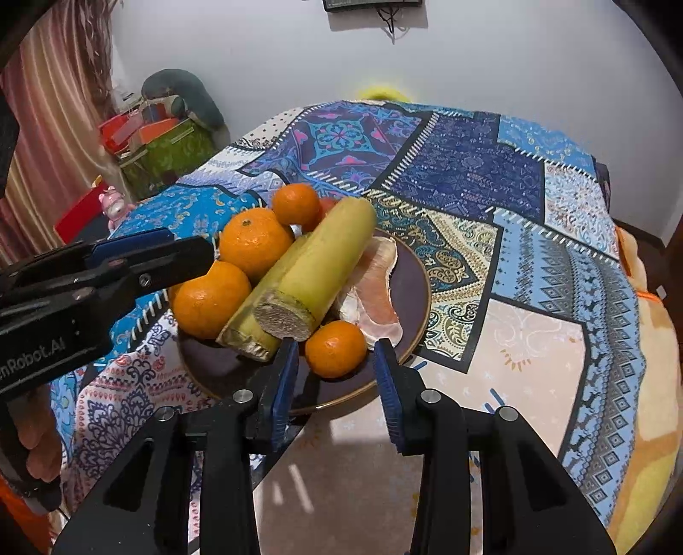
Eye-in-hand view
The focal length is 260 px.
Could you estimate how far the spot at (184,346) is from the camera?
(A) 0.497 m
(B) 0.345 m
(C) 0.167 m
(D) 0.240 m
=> (C)
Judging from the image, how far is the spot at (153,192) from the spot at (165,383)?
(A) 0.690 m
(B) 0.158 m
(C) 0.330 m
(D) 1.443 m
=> (D)
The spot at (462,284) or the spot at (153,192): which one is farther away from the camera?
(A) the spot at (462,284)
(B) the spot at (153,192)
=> (B)
